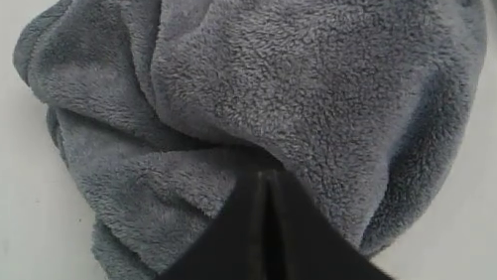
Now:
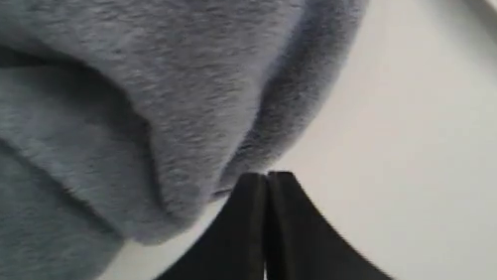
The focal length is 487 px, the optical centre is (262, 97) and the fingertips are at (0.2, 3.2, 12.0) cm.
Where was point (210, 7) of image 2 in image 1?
[349, 97]
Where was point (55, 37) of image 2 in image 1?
[231, 124]
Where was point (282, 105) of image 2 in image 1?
[408, 178]
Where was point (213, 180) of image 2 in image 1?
[358, 237]
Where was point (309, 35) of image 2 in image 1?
[426, 117]
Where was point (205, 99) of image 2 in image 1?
[349, 167]
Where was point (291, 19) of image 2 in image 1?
[411, 104]
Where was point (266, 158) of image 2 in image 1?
[398, 226]
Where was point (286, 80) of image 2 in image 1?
[410, 157]
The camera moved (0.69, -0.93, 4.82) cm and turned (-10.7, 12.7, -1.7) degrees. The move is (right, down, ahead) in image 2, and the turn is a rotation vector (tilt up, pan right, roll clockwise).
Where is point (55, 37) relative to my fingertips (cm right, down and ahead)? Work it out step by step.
Match in image 1: (231, 124)
Lens distortion: small
With the camera's turn undone = (231, 124) rotated by (10.7, -12.7, 1.7) degrees = (119, 29)
Parallax in x = 119 - 55 = 64 px
Pixels from centre = 119 - 262 = -143 px
Depth = (focal length × move right - pixels from centre × move ahead) / parallax = (487 × 0.69 - (-143) × 4.82) / 64 = (336.03 - (-689.26)) / 64 = 1025.29 / 64 = 16.0 cm
Right of the camera = (x - centre x) × depth / focal length = (55 - 262) × 16.0 / 487 = -6.8 cm
Down from the camera = (y - centre y) × depth / focal length = (37 - 97) × 16.0 / 487 = -2.0 cm
From the fingertips = (right, down, depth) - fingertips = (-6.8, -2.0, 16.0) - (0.2, 3.2, 12.0) = (-7.0, -5.2, 4.0) cm
Between the fingers? no
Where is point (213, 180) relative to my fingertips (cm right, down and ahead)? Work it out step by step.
Match in image 1: (358, 237)
Lens distortion: small
With the camera's turn undone = (358, 237) rotated by (10.7, -12.7, 1.7) degrees = (245, 142)
Parallax in y = 142 - 180 = -38 px
Pixels from centre = 142 - 97 = 45 px
Depth = (focal length × move down - pixels from centre × move ahead) / parallax = (487 × (-0.93) - 45 × 4.82) / (-38) = (-452.91 - 216.9) / (-38) = -669.81 / (-38) = 17.6 cm
Right of the camera = (x - centre x) × depth / focal length = (213 - 262) × 17.6 / 487 = -1.8 cm
Down from the camera = (y - centre y) × depth / focal length = (180 - 97) × 17.6 / 487 = 3.0 cm
From the fingertips = (right, down, depth) - fingertips = (-1.8, 3.0, 17.6) - (0.2, 3.2, 12.0) = (-2.0, -0.2, 5.6) cm
Between the fingers? no
